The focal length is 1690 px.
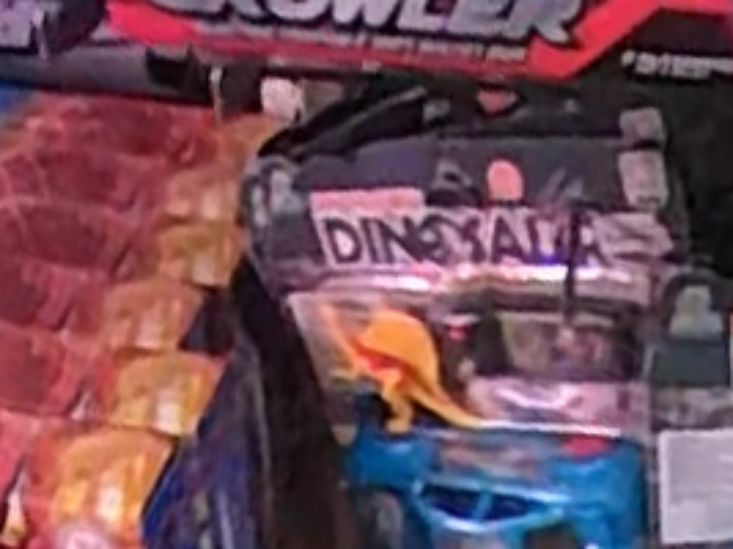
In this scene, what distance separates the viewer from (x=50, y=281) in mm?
758

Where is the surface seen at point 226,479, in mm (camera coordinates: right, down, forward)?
(-60, 88, 728)

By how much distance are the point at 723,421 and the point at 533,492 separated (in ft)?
0.279

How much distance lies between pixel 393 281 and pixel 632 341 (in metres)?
0.116

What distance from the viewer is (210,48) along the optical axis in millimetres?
503

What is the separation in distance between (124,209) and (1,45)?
0.216 meters

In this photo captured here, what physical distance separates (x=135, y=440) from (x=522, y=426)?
0.154 m

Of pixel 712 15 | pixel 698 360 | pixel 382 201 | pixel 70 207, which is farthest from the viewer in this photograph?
pixel 70 207

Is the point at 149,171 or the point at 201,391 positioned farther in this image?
the point at 149,171

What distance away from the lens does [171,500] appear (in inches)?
26.28

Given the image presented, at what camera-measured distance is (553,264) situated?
0.644m

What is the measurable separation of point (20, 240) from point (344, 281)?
0.551 ft

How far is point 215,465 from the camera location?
70.6 cm

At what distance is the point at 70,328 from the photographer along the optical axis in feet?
2.367

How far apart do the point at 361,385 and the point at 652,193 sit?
17.1cm

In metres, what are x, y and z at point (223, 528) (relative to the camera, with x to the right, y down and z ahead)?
(-0.061, 0.108, 0.715)

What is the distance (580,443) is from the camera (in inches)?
26.09

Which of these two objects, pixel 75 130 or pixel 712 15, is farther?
pixel 75 130

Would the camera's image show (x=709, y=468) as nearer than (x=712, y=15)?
No

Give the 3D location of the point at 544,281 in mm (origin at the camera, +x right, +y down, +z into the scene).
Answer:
(69, 3, 649)

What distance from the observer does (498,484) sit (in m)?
0.667

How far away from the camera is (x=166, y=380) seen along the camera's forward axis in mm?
707

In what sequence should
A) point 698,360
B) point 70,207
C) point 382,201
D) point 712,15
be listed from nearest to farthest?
point 712,15 → point 698,360 → point 382,201 → point 70,207
